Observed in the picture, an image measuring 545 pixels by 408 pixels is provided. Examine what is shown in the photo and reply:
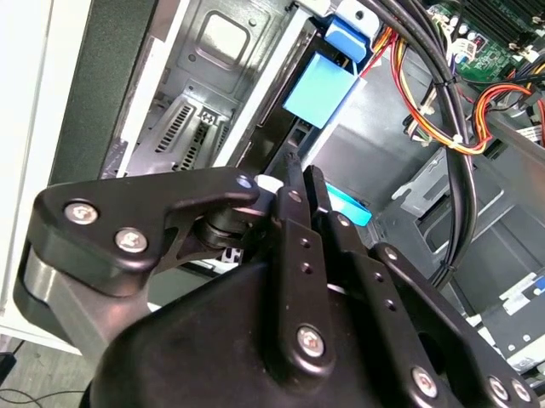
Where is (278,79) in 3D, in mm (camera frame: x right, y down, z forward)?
(3, -51, 140)

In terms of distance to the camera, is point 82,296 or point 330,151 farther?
point 330,151

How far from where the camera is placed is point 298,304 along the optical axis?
72 mm

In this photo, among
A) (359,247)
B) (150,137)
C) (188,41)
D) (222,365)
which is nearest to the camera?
(222,365)

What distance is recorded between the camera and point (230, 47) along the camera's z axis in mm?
271

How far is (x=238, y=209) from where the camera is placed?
0.108 metres

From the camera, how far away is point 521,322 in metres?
0.185

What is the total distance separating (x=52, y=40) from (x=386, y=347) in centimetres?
33.2

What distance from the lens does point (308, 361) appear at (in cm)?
6.0

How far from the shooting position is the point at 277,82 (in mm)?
141

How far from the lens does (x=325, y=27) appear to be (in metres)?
0.131

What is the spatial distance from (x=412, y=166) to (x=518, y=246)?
0.132m

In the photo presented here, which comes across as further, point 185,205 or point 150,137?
point 150,137

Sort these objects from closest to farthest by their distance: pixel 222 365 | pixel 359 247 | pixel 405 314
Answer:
pixel 222 365, pixel 405 314, pixel 359 247

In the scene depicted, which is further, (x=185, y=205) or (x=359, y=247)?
(x=359, y=247)

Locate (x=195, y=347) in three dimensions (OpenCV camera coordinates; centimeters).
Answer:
(-1.4, 2.7, 6.2)

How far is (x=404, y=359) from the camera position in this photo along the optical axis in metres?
0.069

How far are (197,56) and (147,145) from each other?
11.2 cm

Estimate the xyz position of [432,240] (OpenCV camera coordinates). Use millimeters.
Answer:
(159, 38, 333)

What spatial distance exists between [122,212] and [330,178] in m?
0.284

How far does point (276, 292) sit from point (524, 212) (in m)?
0.233

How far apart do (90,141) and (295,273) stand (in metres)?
0.103

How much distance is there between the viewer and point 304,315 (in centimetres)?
7.0
